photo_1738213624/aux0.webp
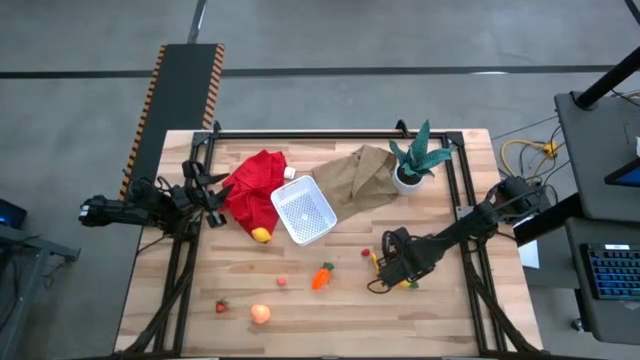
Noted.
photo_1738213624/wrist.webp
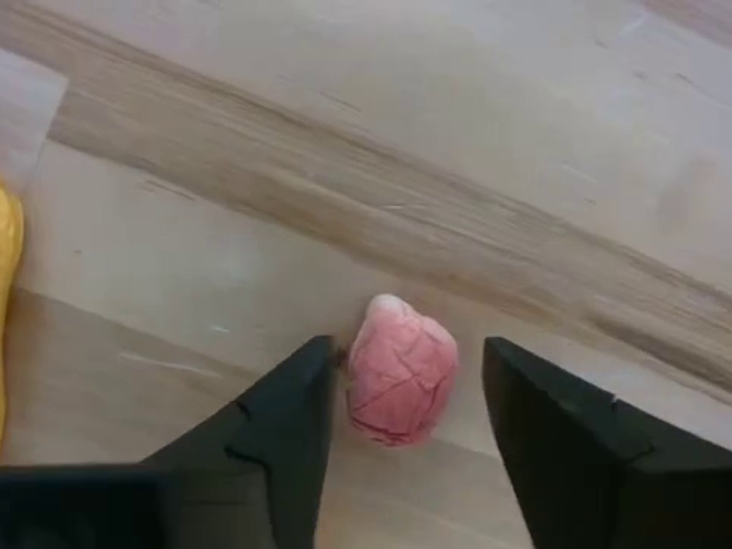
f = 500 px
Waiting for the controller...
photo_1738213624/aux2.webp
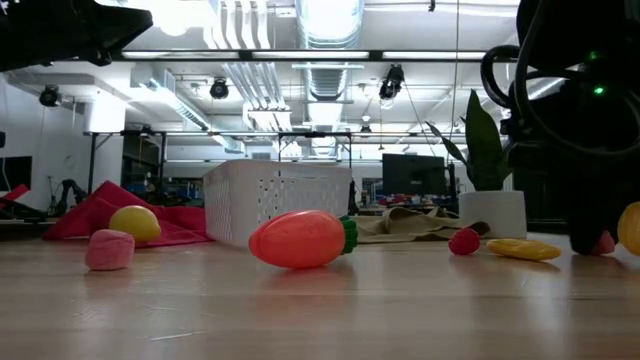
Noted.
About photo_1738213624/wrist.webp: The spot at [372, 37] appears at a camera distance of 107 mm.
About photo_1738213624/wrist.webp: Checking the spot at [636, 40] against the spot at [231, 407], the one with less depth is the spot at [231, 407].
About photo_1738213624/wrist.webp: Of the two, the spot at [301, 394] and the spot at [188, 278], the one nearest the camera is the spot at [301, 394].
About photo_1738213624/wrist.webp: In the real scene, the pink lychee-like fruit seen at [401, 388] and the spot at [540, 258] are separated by 47 mm, point to point.
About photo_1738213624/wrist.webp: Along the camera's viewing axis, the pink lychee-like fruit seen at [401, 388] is 98 mm out.
